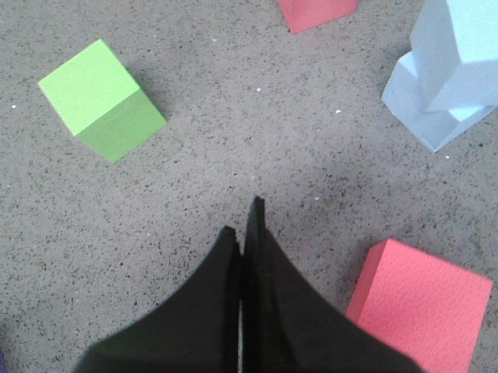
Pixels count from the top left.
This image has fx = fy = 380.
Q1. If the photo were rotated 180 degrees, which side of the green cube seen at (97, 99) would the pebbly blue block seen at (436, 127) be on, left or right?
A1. left

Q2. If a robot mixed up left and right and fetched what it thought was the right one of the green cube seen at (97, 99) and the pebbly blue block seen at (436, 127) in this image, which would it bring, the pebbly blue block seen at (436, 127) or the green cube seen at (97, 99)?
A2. the green cube

